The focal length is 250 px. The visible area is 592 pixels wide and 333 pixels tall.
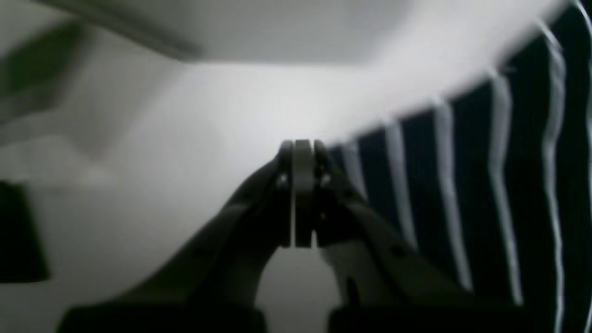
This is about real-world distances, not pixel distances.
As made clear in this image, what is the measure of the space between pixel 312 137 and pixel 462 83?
0.101m

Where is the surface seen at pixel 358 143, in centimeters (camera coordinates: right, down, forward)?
(4.0, -1.8, 17.8)

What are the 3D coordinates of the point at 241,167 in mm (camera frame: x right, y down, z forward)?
(-50, -1, 211)

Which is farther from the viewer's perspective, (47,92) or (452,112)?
(47,92)

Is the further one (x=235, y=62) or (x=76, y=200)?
(x=76, y=200)

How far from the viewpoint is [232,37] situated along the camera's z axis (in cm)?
20.0

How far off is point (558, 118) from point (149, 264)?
0.349 meters

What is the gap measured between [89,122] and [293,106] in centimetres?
22.6

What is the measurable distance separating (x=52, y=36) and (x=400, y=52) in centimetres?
36.2

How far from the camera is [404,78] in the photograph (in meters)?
0.163

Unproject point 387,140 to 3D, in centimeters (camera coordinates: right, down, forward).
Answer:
(5.9, -1.9, 17.1)

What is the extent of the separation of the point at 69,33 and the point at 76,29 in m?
0.012

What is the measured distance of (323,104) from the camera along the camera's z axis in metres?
0.183

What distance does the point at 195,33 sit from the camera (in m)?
0.209

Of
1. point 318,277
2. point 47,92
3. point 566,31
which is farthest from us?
point 47,92

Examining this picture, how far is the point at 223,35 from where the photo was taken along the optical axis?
20.3 centimetres

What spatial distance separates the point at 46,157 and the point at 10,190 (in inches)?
3.58

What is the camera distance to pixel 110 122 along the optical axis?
0.250m

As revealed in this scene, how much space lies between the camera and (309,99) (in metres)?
0.186

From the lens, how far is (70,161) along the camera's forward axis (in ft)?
0.910

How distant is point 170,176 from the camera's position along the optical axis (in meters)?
0.236

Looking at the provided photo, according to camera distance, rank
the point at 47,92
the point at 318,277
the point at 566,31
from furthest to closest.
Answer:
the point at 47,92 > the point at 318,277 > the point at 566,31
